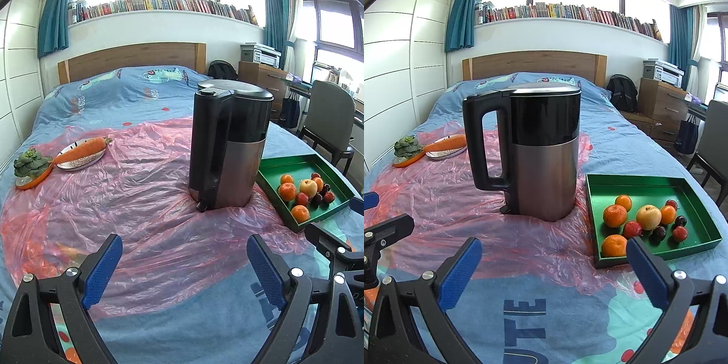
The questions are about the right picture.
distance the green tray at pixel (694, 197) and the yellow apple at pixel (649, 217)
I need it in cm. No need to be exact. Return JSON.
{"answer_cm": 20}

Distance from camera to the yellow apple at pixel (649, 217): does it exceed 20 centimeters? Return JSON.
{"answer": true}

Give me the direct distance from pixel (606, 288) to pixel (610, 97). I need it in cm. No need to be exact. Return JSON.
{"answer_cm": 175}

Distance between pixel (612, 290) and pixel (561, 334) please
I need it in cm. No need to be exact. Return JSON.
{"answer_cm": 10}

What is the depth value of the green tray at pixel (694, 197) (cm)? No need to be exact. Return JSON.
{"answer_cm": 33}

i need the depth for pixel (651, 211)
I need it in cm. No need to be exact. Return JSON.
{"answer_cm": 28}

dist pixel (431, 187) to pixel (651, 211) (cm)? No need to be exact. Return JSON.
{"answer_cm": 53}

